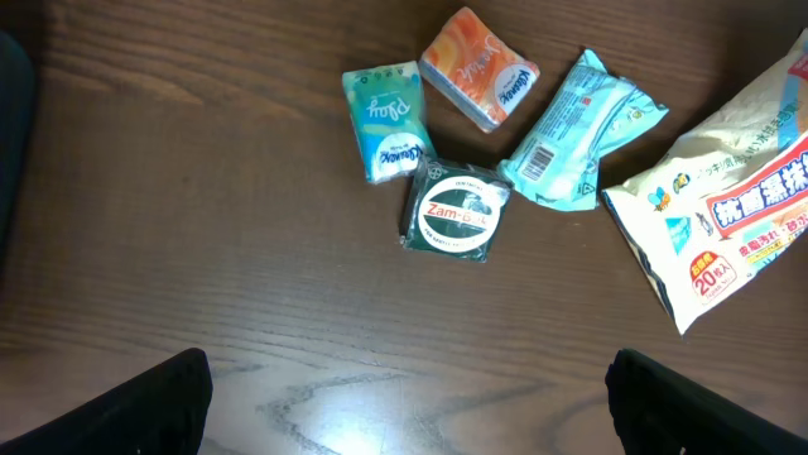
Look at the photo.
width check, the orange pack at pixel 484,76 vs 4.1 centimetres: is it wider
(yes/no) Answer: Yes.
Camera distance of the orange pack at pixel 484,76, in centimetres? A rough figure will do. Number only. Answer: 28
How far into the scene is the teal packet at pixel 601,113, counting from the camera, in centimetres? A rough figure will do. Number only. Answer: 29
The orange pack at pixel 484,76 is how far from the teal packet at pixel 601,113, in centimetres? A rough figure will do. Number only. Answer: 9
